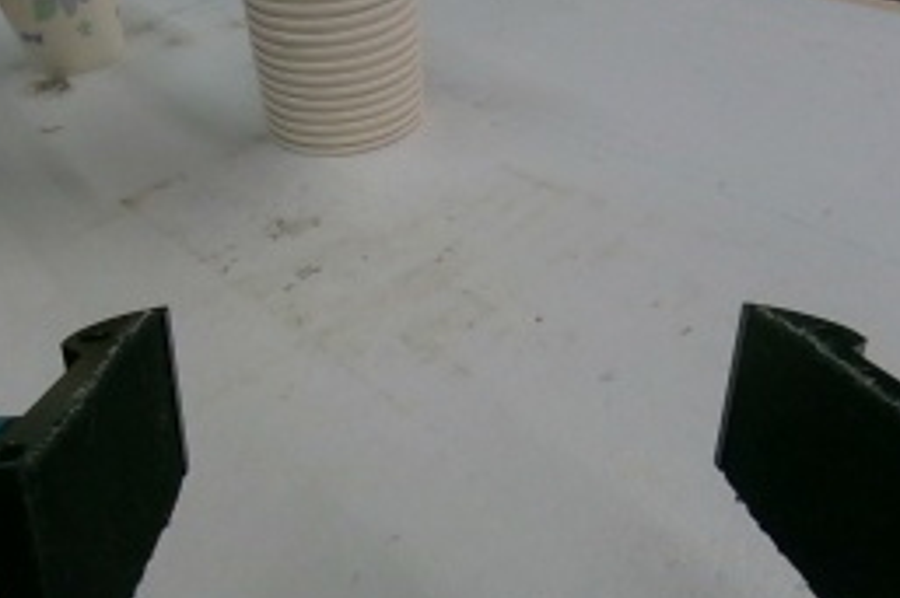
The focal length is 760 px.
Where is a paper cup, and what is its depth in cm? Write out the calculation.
Location: (61, 36)
Opposite edges: (12, 26), (120, 26)
Span in pixels = 120 - 12 = 108 px
True span ~ 5.4 cm
Depth = focal length * true span / span in pixels = 760 * 5.4 / 108 = 38.0 cm
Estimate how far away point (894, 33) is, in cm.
36.5
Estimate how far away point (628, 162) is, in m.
0.30
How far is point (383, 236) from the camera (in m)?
0.28
